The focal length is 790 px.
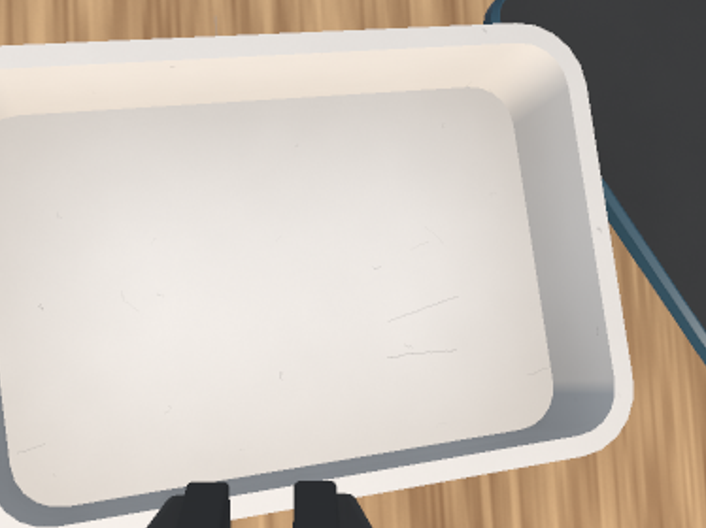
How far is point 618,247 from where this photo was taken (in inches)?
9.55

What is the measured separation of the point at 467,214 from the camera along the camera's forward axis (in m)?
0.228

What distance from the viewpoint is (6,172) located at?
0.195m

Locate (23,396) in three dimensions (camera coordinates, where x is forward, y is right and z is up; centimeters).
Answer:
(18.8, -8.1, -3.2)

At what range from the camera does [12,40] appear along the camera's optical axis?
20.4 centimetres

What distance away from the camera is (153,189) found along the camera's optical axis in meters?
0.205

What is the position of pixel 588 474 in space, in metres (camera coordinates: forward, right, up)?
(0.229, 0.068, -0.061)

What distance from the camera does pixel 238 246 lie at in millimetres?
208

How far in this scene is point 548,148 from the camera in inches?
8.62

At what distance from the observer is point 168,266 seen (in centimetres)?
20.3

